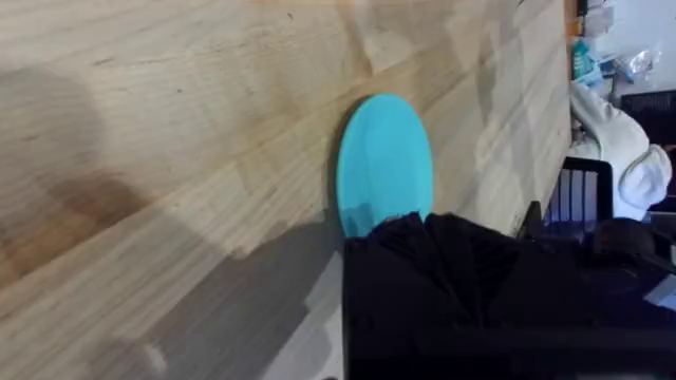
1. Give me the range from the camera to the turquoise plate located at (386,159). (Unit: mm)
249 mm
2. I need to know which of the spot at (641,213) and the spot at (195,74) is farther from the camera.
the spot at (641,213)
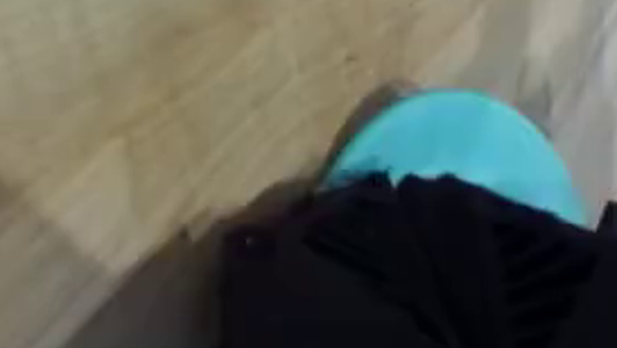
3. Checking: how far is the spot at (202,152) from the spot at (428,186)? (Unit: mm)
51 mm
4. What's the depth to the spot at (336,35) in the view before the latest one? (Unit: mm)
216 mm
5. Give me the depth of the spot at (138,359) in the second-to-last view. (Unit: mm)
132 mm
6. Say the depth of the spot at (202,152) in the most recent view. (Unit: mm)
158 mm
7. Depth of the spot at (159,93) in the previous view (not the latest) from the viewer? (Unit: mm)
138 mm
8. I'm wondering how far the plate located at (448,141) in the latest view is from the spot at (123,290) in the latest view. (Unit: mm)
106 mm
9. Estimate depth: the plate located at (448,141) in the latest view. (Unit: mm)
219 mm
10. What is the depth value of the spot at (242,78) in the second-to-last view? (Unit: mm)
165 mm
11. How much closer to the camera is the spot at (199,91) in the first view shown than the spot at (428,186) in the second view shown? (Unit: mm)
30 mm
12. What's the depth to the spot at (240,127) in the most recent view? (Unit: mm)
170 mm
